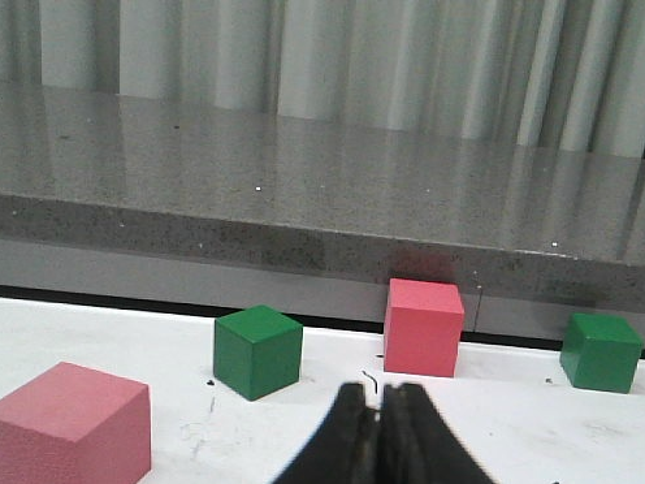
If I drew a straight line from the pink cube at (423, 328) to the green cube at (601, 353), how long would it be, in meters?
Approximately 0.150 meters.
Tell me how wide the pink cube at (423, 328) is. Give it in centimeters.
Approximately 6.3 centimeters.
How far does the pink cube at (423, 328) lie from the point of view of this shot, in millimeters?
Approximately 513 millimeters.
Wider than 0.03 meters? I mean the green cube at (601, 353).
Yes.
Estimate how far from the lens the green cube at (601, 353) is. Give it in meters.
Approximately 0.528 meters.
